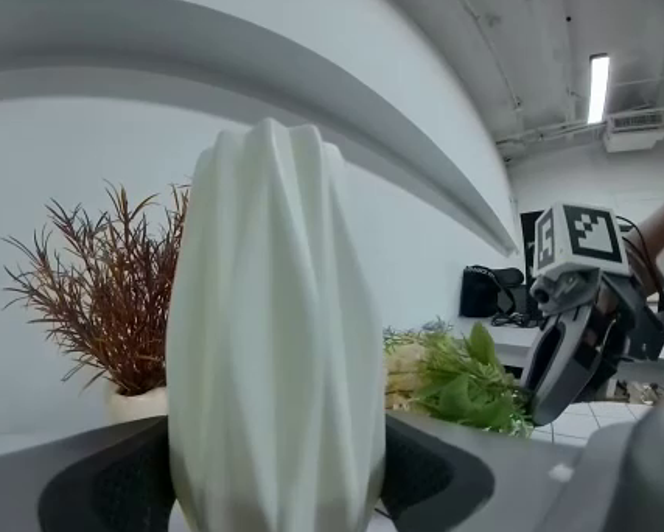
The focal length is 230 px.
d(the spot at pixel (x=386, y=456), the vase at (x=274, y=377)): 57 mm
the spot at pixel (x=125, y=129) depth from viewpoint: 317 mm
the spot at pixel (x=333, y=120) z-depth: 755 mm
